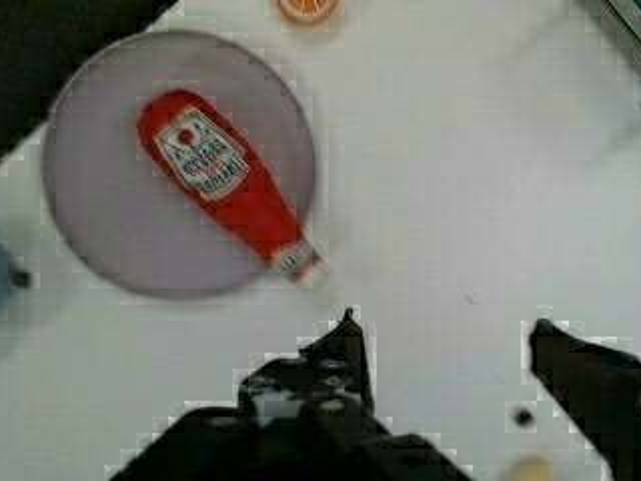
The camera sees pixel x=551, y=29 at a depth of 57.2 centimetres.
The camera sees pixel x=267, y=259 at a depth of 54.6 centimetres.
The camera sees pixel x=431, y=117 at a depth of 57.2 centimetres.
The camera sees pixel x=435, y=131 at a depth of 57.3 centimetres.
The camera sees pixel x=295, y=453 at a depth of 10.3 centimetres.
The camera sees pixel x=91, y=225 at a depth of 55.6 centimetres.
